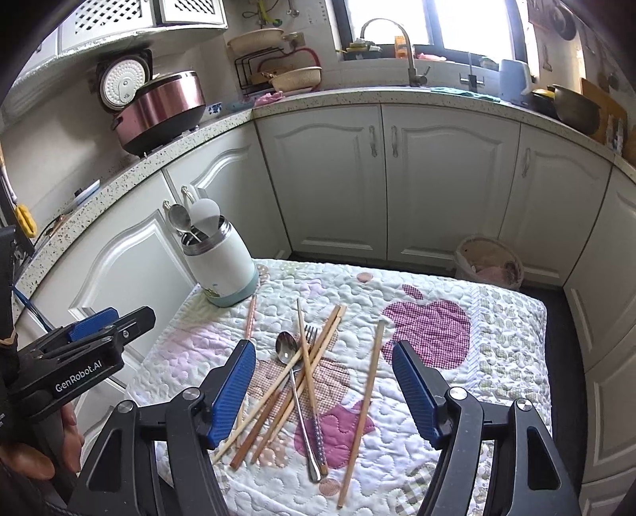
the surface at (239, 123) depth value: 65 cm
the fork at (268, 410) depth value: 26 cm
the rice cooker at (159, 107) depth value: 45 cm
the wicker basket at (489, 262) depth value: 77 cm
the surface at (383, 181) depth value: 79 cm
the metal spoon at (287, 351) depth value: 30 cm
